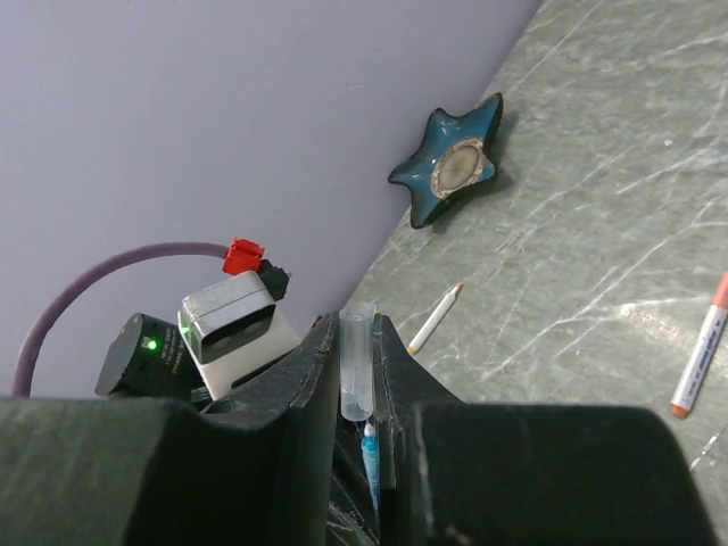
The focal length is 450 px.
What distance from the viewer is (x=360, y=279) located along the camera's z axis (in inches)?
31.26

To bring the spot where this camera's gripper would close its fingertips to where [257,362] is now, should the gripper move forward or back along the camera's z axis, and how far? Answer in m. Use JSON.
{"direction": "forward", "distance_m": 0.104}

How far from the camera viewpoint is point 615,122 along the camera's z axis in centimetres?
50.5

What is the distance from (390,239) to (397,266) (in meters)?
0.064

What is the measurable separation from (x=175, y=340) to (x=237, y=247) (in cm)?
8.9

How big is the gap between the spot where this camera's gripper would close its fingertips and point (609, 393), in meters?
0.341

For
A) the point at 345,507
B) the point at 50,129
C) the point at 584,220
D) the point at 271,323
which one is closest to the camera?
the point at 345,507

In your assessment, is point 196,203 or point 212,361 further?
point 196,203

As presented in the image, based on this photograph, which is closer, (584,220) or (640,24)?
(584,220)

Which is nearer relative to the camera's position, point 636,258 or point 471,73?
point 636,258

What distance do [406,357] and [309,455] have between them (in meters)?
0.035

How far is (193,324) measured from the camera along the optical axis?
213 mm

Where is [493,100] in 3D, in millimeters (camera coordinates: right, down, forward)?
(168, -236, 618)

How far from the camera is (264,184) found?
660 millimetres

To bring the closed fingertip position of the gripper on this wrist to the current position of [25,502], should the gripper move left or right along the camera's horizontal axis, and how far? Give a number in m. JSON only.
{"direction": "left", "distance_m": 0.019}

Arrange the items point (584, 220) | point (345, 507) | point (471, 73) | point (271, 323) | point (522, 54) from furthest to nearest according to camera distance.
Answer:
point (471, 73) > point (522, 54) > point (584, 220) > point (271, 323) > point (345, 507)

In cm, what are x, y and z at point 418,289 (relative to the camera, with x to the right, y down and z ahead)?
(6.6, 2.7, 64.1)

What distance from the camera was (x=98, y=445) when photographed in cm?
3.3

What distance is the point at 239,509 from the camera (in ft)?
0.165

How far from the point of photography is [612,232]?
455 mm

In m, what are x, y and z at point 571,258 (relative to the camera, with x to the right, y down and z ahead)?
(0.214, -0.013, 0.478)

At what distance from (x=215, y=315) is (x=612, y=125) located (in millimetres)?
493

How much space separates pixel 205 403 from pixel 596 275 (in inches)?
14.97

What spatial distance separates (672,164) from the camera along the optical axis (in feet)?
1.431

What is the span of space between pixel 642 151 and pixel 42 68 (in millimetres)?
668

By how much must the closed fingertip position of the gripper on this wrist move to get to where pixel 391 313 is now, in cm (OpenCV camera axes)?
(3.4, 4.5, 51.4)

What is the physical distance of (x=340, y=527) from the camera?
9.20 inches
